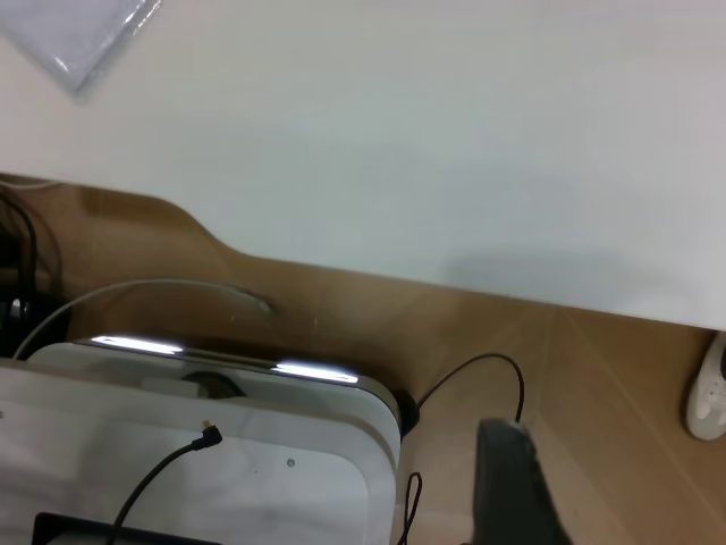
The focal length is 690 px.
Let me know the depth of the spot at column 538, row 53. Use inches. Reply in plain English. Looking through the camera, the spot at column 538, row 53 is about 15.1 in away.
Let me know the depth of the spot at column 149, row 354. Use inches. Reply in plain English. Looking through the camera, the spot at column 149, row 354 is about 33.5 in away.
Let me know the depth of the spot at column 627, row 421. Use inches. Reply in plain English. Looking through the camera, the spot at column 627, row 421 is about 43.7 in away.
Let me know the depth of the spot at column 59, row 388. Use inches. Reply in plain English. Looking through the camera, the spot at column 59, row 388 is about 26.4 in away.
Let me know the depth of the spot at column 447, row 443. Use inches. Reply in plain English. Looking through the camera, the spot at column 447, row 443 is about 44.5 in away.
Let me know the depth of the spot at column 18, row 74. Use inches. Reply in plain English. Looking through the camera, the spot at column 18, row 74 is about 15.9 in away.
